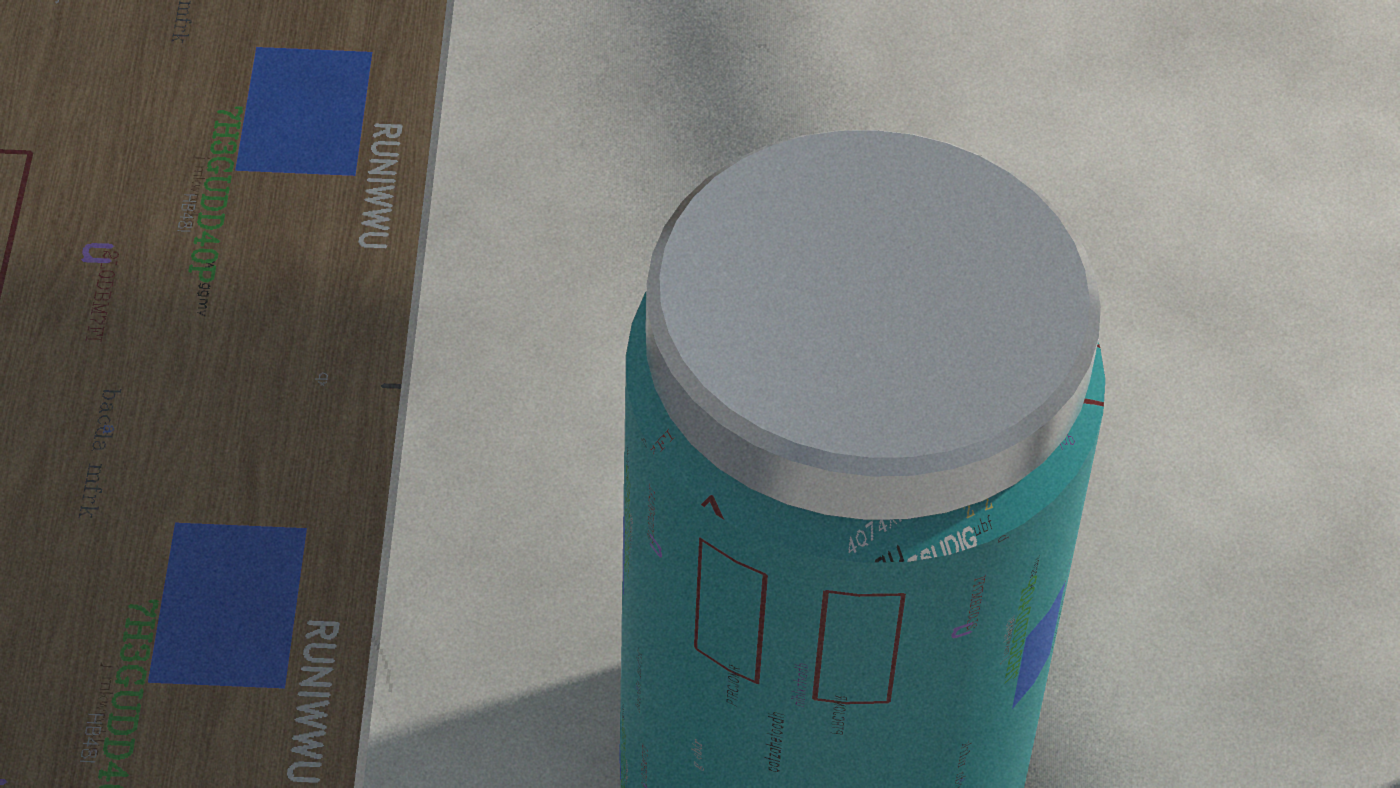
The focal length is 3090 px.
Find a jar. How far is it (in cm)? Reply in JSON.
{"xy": [852, 470], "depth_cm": 46.5}
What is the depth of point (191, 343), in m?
1.557
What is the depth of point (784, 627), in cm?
49.5
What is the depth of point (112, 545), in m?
1.478
